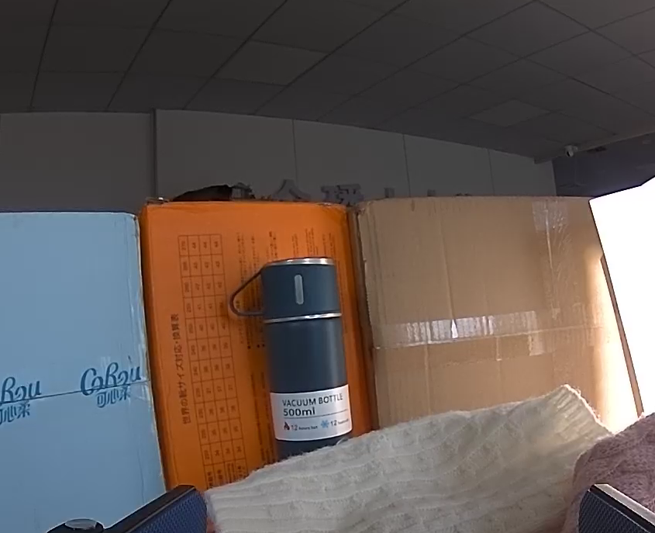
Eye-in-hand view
Operator: How far away does point <224, 0> sit from the point where this was shot?
Robot: approx. 2.68 m
Operator: How far is point <72, 61> from point <368, 189>?
Robot: approx. 2.45 m
Operator: What's the as-the-crow-flies distance from point <3, 165> to point <55, 69>?
Robot: approx. 0.75 m
Operator: depth of point <234, 133>
Robot: approx. 4.02 m
